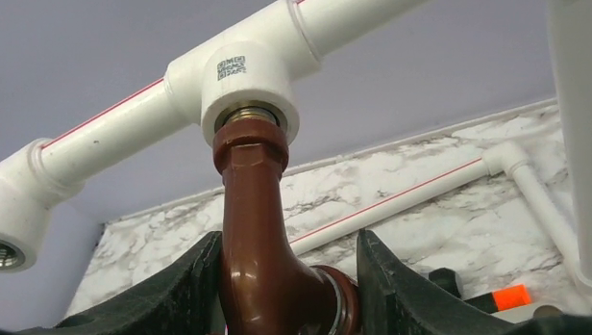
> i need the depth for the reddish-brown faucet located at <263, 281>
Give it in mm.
approximately 108mm
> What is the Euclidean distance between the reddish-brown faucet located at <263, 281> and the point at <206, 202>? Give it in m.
approximately 0.713m
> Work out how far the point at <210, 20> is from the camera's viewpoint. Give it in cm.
approximately 53.5cm
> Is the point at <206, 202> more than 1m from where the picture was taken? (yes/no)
no
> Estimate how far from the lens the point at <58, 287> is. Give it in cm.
approximately 86.7cm
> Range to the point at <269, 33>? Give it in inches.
approximately 6.5in
